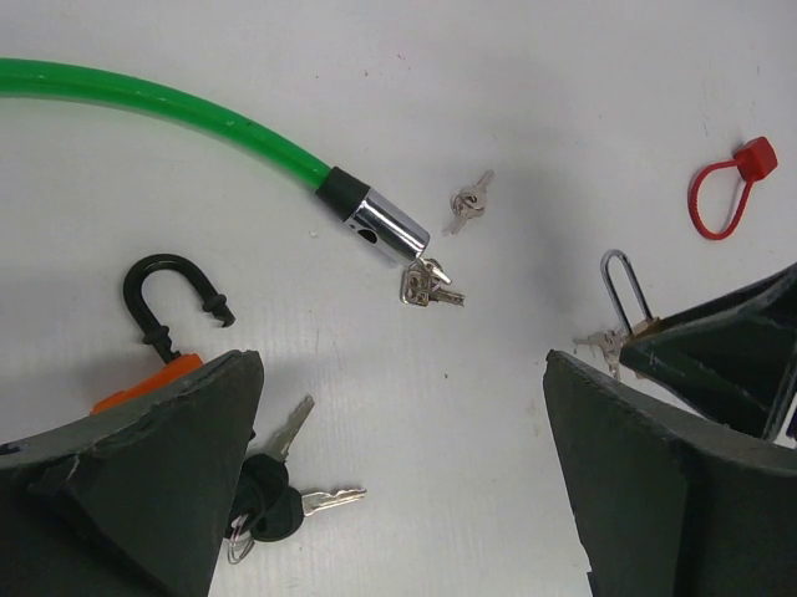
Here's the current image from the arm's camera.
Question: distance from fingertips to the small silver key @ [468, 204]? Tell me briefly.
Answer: 6.2 inches from the fingertips.

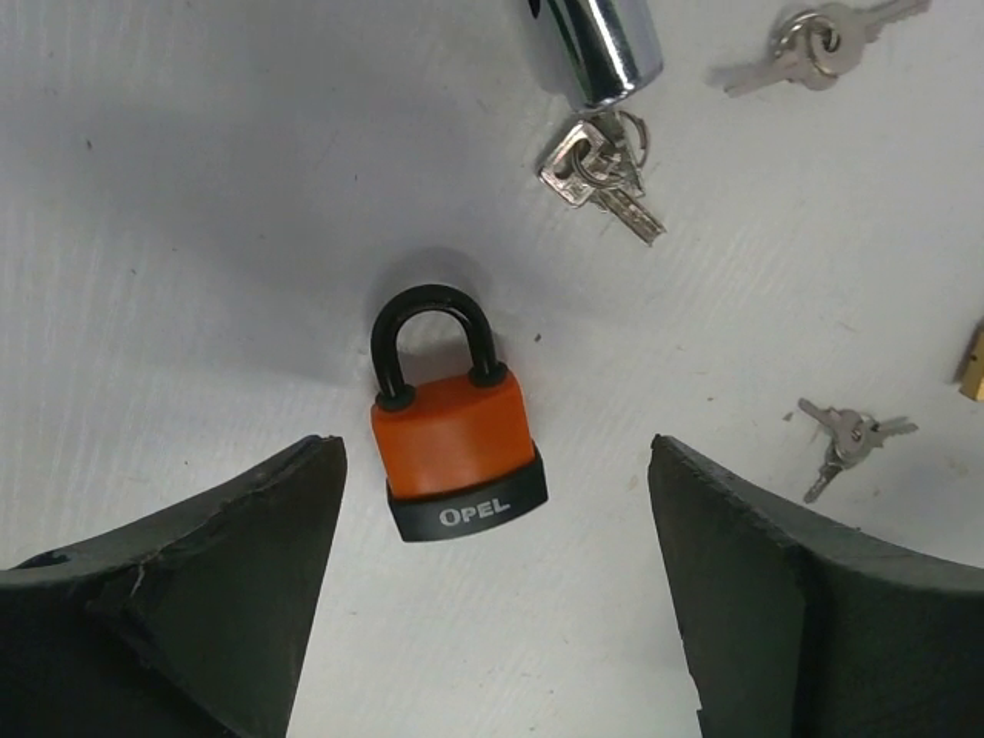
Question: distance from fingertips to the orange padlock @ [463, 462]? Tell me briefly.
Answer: 0.7 inches from the fingertips.

